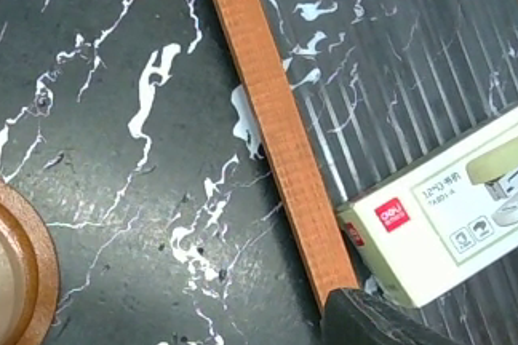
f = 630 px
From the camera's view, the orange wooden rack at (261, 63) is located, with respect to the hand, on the right.
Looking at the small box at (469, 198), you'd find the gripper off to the left in this shot.
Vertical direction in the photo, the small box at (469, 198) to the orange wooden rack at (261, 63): up.
